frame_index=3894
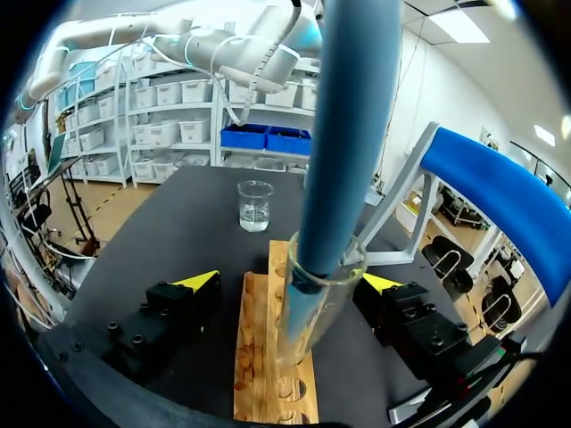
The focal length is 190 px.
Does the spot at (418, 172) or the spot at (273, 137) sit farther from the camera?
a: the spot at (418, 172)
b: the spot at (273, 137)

b

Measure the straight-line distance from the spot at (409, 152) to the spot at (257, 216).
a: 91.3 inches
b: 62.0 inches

a

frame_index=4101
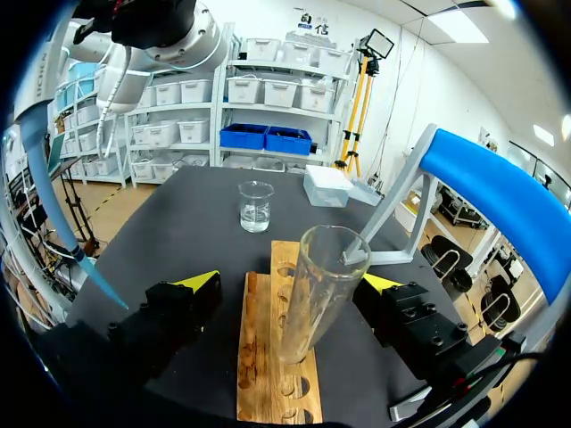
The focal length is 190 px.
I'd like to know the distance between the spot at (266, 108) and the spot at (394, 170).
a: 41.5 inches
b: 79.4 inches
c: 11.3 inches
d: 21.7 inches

b

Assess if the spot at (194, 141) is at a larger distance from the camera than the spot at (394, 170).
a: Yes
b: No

b

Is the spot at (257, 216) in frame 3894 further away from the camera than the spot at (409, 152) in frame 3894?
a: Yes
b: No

b

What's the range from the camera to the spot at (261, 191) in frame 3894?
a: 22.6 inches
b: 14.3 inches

b

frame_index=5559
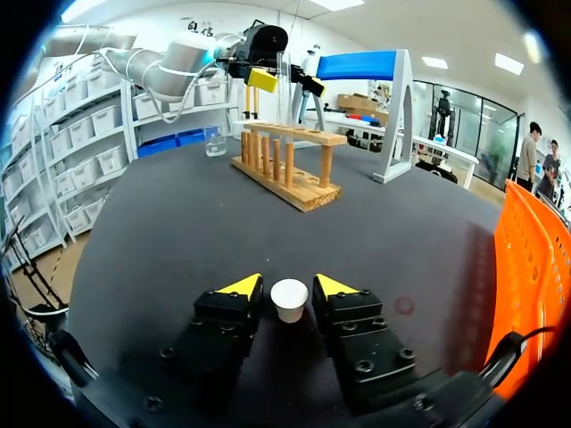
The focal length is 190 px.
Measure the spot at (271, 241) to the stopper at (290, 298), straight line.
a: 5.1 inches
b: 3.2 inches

b

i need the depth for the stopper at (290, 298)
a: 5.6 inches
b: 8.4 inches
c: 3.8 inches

c

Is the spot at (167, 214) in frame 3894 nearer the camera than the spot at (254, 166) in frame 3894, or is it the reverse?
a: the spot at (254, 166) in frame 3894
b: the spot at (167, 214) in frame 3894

b

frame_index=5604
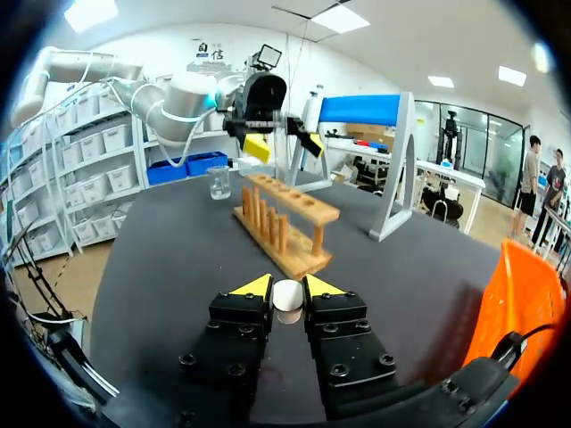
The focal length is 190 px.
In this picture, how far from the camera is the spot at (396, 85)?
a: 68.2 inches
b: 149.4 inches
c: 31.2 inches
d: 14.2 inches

b

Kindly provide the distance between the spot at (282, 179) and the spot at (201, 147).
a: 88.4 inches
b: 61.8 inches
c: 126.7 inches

a

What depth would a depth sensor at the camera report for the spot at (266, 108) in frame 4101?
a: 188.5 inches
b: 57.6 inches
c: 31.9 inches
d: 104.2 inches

b

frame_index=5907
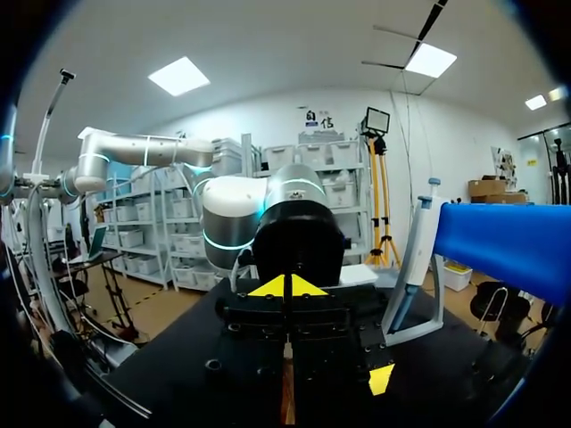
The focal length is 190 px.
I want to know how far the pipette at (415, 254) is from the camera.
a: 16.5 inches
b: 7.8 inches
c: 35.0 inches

b

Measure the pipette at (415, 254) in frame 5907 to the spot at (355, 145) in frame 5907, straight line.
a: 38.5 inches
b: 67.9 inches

b

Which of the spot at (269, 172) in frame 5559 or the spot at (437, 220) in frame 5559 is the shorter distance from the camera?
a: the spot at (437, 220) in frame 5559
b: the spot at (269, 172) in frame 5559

a

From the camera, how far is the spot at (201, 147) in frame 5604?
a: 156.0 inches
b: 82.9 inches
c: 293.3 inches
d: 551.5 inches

b

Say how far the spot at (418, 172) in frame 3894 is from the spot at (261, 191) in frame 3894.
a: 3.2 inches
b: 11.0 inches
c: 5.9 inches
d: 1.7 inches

b

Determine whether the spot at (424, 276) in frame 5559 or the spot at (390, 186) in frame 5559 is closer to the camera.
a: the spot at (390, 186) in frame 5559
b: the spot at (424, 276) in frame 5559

b

